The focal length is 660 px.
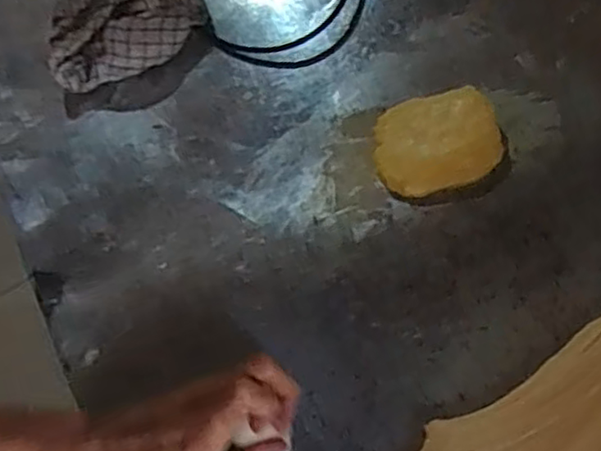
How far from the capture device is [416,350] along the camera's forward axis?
48.2 cm

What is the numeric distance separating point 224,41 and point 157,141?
0.383 feet

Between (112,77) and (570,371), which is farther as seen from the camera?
(112,77)

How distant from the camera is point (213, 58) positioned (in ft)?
2.13

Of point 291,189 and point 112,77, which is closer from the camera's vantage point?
point 291,189

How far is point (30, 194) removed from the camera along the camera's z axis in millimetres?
625

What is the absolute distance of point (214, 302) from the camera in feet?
1.76

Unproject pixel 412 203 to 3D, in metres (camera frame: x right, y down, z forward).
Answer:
(0.092, -0.018, 0.527)

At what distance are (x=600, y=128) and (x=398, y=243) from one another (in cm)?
20.4

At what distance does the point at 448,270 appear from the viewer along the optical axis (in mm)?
498

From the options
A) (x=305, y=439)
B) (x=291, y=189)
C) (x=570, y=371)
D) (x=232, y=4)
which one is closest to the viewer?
(x=570, y=371)

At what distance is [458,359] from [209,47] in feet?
1.25

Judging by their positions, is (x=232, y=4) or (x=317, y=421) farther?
(x=232, y=4)

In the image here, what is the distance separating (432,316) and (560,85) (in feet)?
0.80

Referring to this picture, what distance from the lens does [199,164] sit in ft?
2.00

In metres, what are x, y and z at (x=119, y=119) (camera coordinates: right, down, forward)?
(-0.157, -0.098, 0.644)

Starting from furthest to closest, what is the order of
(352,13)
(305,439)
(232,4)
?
(232,4) → (352,13) → (305,439)

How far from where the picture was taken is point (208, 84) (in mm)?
641

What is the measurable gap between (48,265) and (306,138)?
22.9cm

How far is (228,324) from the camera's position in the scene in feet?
1.72

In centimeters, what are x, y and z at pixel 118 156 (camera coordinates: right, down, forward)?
(-15.4, -6.3, 62.9)

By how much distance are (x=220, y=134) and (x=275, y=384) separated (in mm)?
253

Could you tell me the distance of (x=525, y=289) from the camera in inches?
18.86
